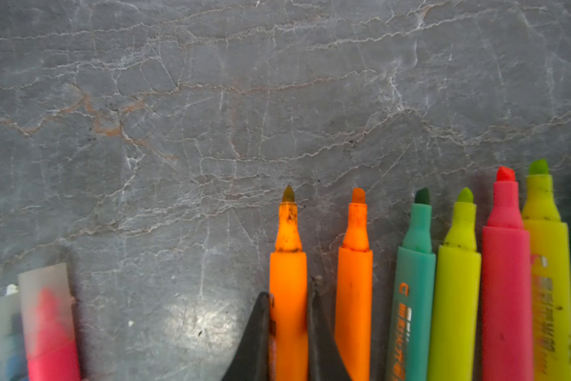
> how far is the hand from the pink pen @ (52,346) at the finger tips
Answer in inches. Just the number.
4.1
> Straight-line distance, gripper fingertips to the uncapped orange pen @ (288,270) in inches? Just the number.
0.8
